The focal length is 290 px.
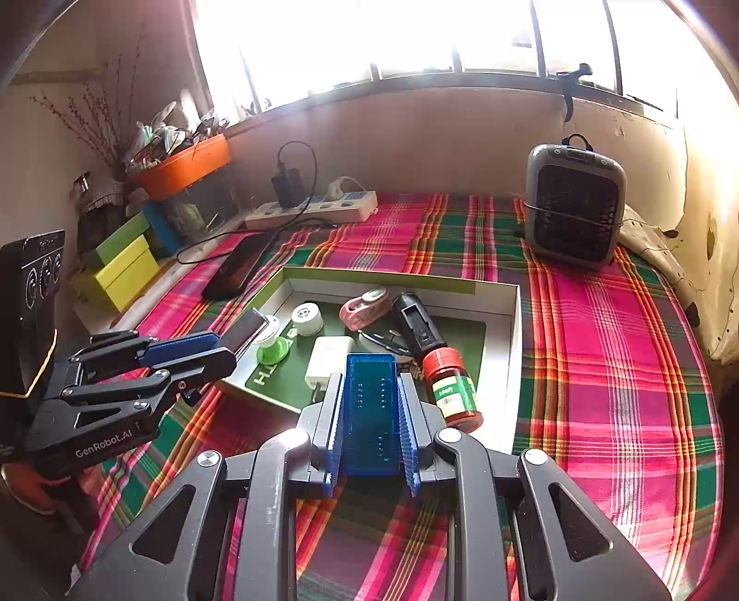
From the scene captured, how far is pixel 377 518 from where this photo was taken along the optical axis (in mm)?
141

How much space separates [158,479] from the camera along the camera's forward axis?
0.557 ft

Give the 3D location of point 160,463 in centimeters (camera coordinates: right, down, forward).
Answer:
(-19.1, 14.2, 18.2)

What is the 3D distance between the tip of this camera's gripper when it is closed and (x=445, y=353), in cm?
7.7

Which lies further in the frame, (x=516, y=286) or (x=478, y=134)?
(x=478, y=134)

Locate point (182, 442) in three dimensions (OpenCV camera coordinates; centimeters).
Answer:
(-16.9, 12.1, 19.8)

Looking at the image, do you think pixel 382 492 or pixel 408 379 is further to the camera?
pixel 382 492

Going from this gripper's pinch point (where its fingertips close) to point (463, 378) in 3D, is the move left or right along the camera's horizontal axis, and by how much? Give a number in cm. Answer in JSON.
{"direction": "right", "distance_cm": 6.0}

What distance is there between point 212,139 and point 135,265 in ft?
1.051

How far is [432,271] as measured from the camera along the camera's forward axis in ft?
1.006

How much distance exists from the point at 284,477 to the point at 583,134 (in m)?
0.530

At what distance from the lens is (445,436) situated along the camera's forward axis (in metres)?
0.077

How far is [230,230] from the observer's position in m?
0.562

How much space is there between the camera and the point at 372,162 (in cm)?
47.9

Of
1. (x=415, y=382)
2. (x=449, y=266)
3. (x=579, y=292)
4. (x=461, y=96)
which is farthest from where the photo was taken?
(x=461, y=96)

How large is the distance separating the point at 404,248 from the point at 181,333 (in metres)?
0.317

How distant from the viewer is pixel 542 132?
321mm

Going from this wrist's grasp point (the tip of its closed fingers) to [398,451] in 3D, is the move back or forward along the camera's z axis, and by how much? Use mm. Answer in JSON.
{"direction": "back", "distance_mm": 26}

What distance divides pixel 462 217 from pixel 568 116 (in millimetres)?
253

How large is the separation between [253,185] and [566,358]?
69.1cm

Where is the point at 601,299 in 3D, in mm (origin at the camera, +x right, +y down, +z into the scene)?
(245, -11, 225)

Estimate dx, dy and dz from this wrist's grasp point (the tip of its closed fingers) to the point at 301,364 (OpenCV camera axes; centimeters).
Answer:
(-5.9, 1.1, 11.2)

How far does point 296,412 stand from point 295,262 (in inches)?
9.76

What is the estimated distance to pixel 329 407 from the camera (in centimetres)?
9.5

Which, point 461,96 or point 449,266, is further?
point 461,96

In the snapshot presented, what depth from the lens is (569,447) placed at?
0.461 ft

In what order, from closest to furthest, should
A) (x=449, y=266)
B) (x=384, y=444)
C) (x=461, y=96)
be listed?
(x=384, y=444)
(x=449, y=266)
(x=461, y=96)
